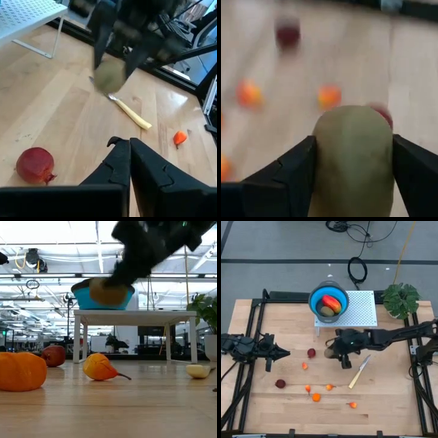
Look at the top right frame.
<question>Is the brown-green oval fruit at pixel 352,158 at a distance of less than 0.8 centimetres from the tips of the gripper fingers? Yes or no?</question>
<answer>No</answer>
